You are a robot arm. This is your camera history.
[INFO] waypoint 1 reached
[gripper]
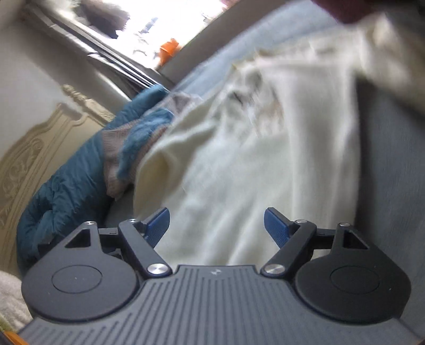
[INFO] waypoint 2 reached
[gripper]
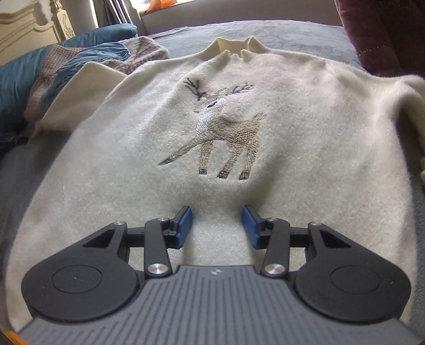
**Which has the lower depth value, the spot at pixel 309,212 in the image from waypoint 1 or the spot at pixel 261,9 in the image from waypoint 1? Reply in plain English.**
Going with the spot at pixel 309,212 in the image from waypoint 1.

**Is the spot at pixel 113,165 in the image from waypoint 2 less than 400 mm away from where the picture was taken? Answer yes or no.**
Yes.

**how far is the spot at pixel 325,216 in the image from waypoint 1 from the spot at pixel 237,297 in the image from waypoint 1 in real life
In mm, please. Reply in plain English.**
158 mm or so.

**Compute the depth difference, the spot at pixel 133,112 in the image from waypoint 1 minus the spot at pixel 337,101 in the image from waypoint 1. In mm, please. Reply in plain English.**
About 788 mm further away.

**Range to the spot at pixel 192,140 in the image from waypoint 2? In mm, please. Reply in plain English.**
Looks like 204 mm.

